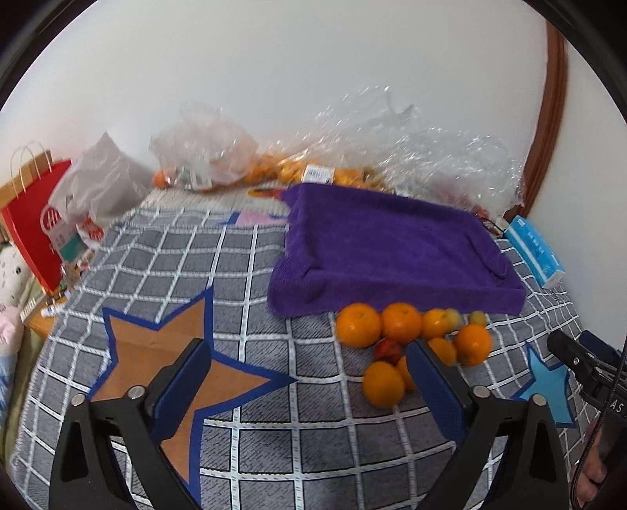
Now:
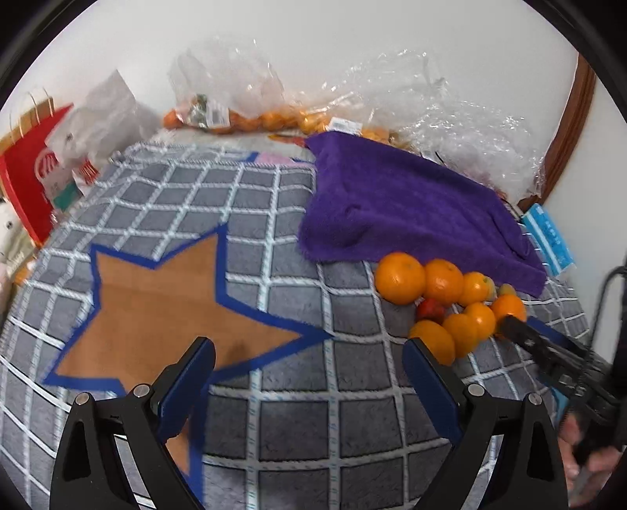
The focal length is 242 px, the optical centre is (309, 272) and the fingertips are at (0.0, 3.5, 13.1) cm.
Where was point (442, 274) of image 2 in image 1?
[397, 317]
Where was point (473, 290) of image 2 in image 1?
[432, 327]
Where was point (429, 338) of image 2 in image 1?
[379, 378]
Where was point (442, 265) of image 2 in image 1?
[397, 309]
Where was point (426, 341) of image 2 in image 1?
[376, 381]
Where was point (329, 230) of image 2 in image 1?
[291, 291]
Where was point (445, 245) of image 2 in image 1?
[403, 288]
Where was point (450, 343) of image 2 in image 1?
[399, 381]
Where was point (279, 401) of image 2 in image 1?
[253, 429]
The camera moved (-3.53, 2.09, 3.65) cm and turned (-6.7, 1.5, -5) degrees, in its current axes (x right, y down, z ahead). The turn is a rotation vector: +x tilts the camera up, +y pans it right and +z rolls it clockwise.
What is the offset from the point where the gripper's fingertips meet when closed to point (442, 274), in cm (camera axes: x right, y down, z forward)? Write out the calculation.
In image 1: (397, 317)
Lens distortion: too large to triangulate
Depth ≈ 17.1 cm
Right of the camera ≈ 10.5 cm
Down from the camera ≈ 0.2 cm
From the fingertips = (right, down, depth) - fingertips = (10.5, 0.2, 17.1) - (0.0, 3.5, 13.1) = (10.5, -3.3, 4.0) cm
Between the fingers? no
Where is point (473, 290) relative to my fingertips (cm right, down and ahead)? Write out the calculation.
In image 1: (432, 327)
Lens distortion: too large to triangulate
Depth ≈ 17.4 cm
Right of the camera ≈ 14.2 cm
Down from the camera ≈ 1.6 cm
From the fingertips = (right, down, depth) - fingertips = (14.2, 1.6, 17.4) - (0.0, 3.5, 13.1) = (14.2, -1.9, 4.3) cm
Between the fingers? no
